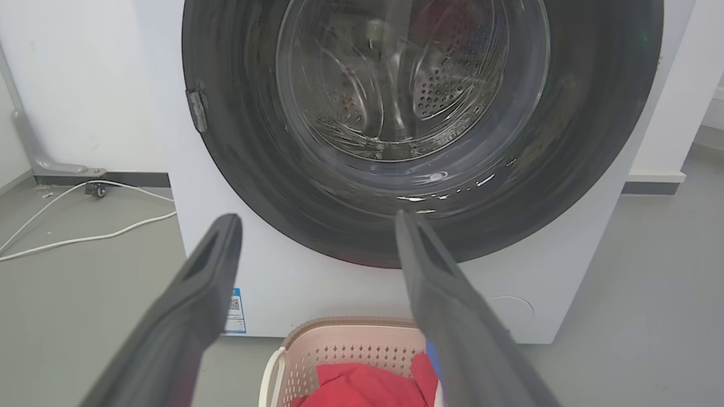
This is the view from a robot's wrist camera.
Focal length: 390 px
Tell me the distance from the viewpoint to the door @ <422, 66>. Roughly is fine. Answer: The door @ <422, 66> lies at roughly 486 millimeters from the camera.
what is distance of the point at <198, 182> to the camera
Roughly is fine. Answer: From the viewpoint of this photo, the point at <198, 182> is 507 millimeters away.
